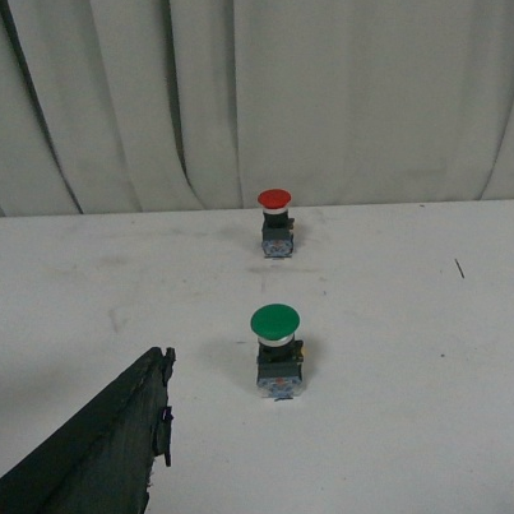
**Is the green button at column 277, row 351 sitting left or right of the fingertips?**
left

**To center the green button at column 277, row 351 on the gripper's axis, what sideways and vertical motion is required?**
left 38 mm; down 206 mm

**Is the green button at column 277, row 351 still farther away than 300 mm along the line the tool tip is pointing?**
nope

